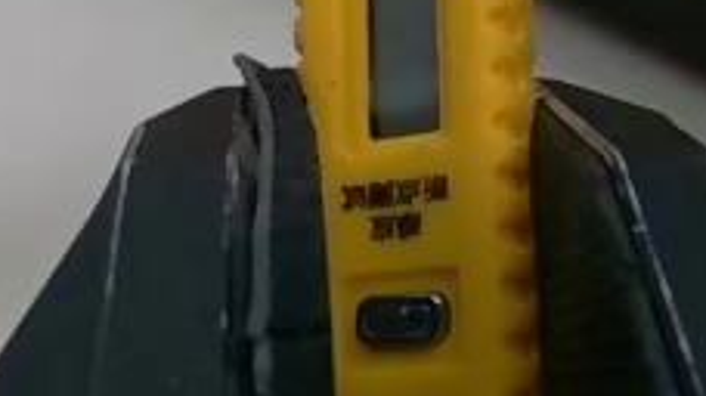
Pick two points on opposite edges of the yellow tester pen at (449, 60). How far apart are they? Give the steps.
Actual span ≈ 1.6 cm
Endpoints: (305, 66), (531, 57)
Apparent span = √((531 − 305)² + (66 − 57)²) = 226 px
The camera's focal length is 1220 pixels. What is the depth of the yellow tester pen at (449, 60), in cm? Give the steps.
Distance = focal length × actual span / apparent span = 1220 × 1.6 / 226 = 8.6 cm
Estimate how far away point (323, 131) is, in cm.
8.5
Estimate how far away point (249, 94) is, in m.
0.085
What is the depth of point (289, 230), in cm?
7.0
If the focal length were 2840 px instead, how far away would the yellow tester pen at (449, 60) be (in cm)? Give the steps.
Distance = focal length × actual span / apparent span = 2840 × 1.6 / 226 = 20.1 cm
